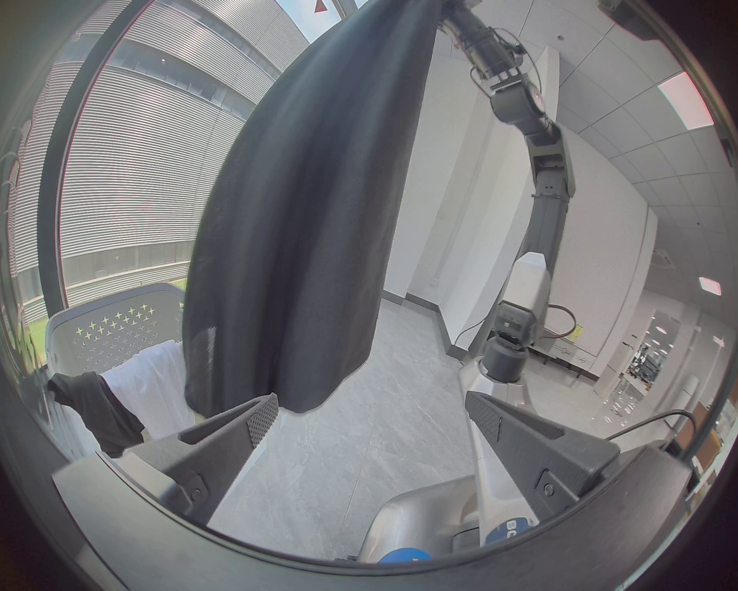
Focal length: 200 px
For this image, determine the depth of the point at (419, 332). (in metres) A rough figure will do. 1.5 m.
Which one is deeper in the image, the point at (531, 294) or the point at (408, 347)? The point at (408, 347).
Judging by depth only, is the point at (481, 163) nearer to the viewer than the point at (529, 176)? No.
